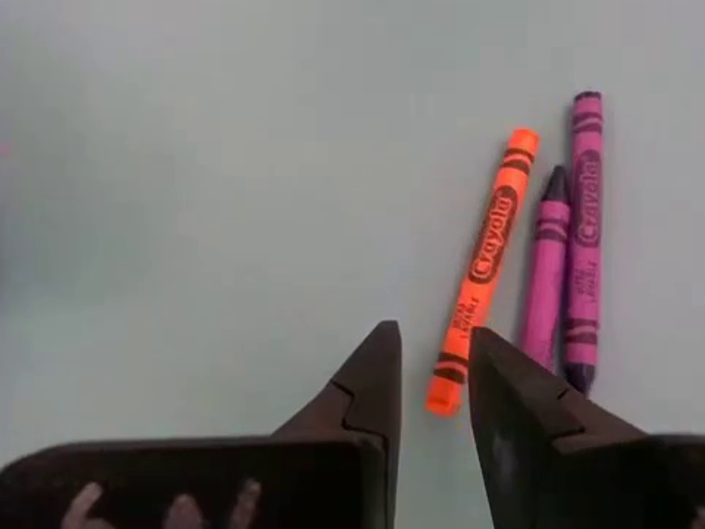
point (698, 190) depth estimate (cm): 12.7
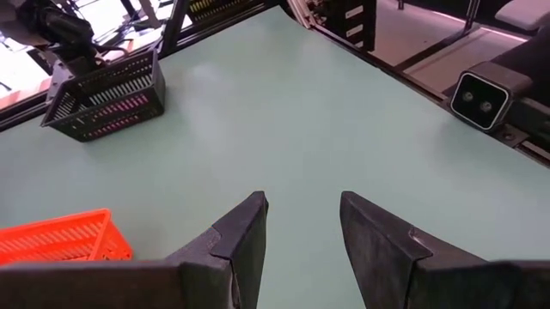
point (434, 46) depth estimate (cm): 201.0
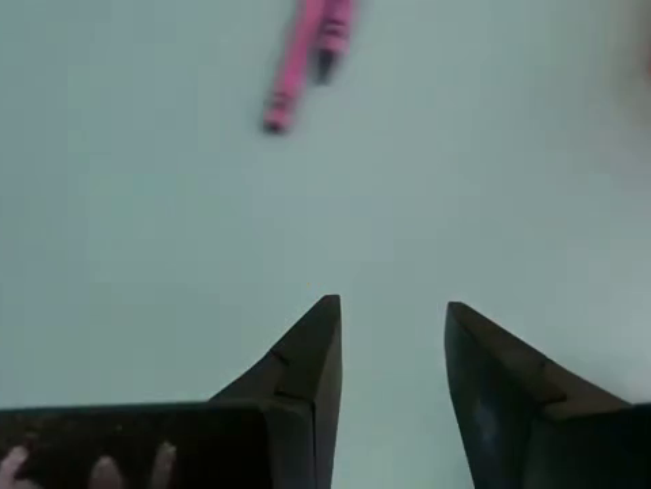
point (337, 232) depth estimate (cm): 19.3
